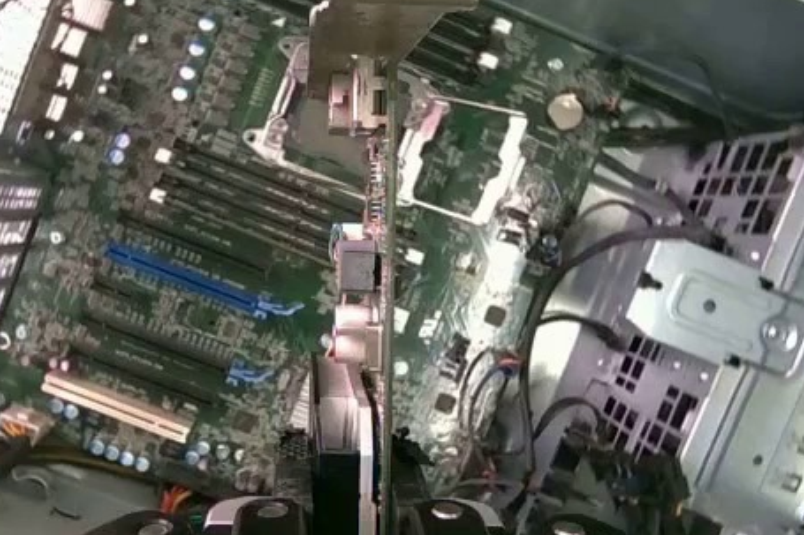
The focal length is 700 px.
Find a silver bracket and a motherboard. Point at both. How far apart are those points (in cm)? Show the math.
Silver bracket: at (705, 304), depth ≈ 32.5 cm
Motherboard: at (170, 313), depth ≈ 39.7 cm
Offset in the image plane ≈ 26.6 cm
Depth offset = 39.7 - 32.5 = 7.2 cm
Total distance = √(offset in the image plane² + depth offset²) = √(26.6² + 7.2²) = 27.6 cm
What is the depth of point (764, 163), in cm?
35.3
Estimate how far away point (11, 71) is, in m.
0.34
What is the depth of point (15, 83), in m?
0.35
